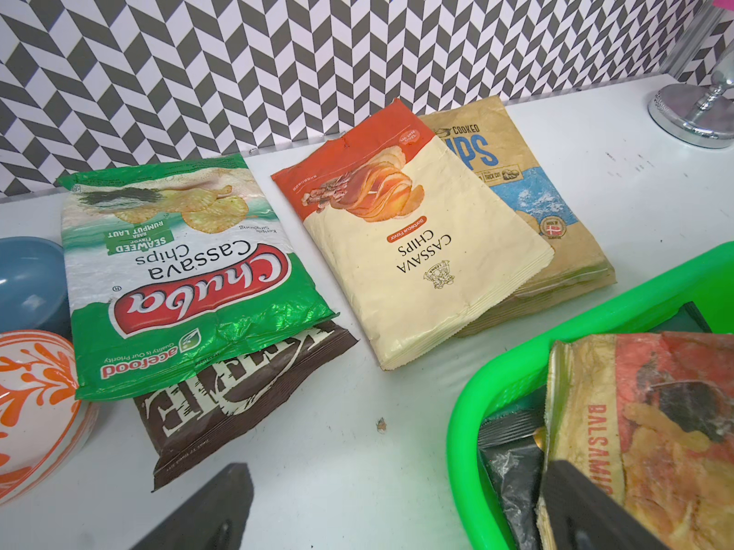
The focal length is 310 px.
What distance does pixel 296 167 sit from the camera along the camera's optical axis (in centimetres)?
42.8

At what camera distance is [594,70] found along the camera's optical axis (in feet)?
1.857

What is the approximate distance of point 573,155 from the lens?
1.553 feet

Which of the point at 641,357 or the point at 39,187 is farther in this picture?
the point at 39,187

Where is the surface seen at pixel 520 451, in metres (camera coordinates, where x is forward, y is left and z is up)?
(0.208, -0.109, -0.117)

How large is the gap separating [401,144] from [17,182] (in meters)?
0.475

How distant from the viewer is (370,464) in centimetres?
25.4

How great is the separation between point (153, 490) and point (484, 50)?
0.636m

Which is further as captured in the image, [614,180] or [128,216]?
[614,180]

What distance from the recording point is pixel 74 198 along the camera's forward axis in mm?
372

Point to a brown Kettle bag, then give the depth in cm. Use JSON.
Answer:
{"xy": [225, 410], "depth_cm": 24.4}

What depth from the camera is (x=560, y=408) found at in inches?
7.80

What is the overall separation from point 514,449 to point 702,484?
3.93 inches

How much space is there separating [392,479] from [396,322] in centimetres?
12.6

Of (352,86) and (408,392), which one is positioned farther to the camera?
(352,86)

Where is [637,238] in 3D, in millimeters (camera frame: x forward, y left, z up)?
(381, -344, 44)

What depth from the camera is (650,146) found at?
1.607 ft

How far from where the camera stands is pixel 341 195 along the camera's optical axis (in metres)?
0.377
